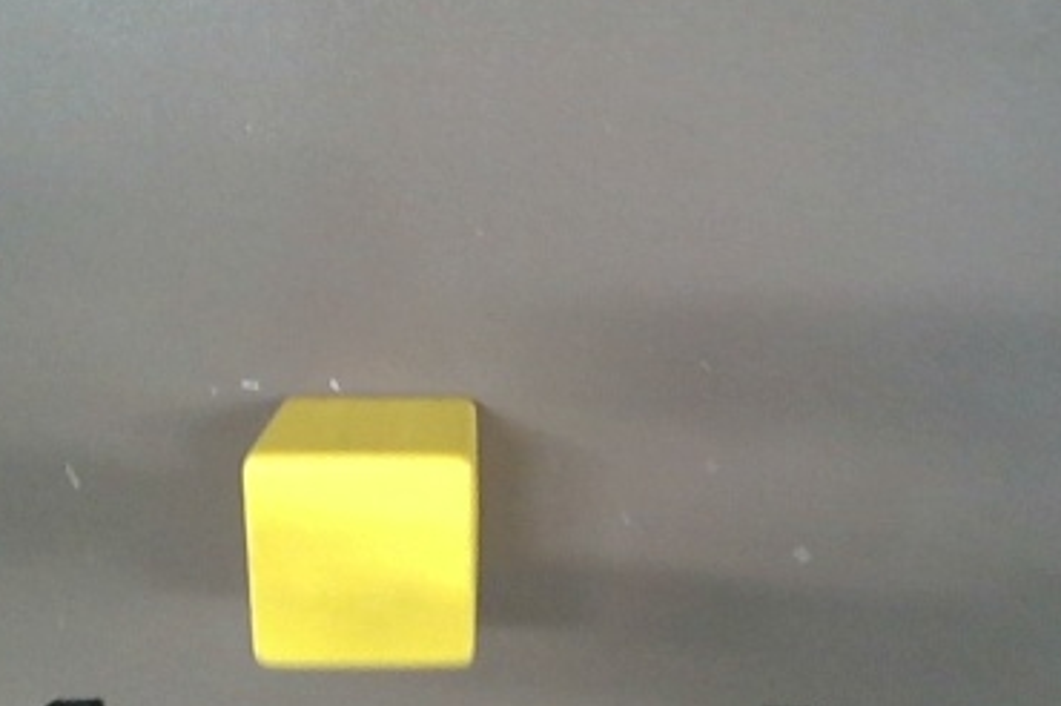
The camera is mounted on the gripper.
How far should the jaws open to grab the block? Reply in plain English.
The block: about 5.1 cm.

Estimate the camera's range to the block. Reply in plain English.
Maybe 24.4 cm.

